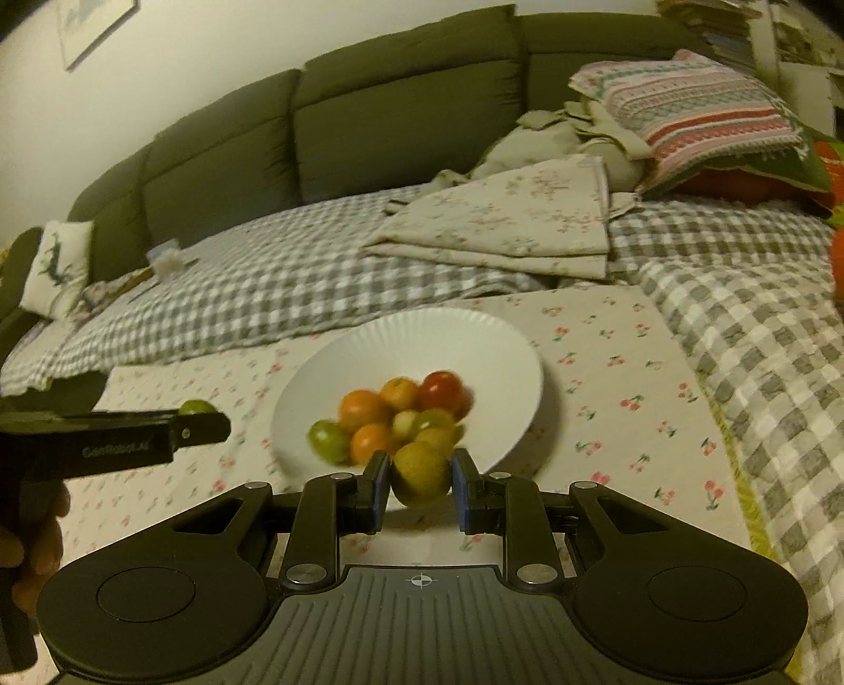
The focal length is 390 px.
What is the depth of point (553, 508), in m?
0.085
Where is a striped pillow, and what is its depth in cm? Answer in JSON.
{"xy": [692, 108], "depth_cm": 36.5}
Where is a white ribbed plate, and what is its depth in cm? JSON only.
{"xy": [414, 343], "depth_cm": 36.3}
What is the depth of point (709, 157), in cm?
35.4
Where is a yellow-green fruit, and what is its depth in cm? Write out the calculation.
Position in the image: (420, 472)
Edges: (420, 442), (420, 506)
Span in pixels = 506 − 442 = 64 px
True span ≈ 2.1 cm
Distance = focal length × true span / span in pixels = 390 × 2.1 / 64 = 12.8 cm
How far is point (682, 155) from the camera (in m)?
0.376
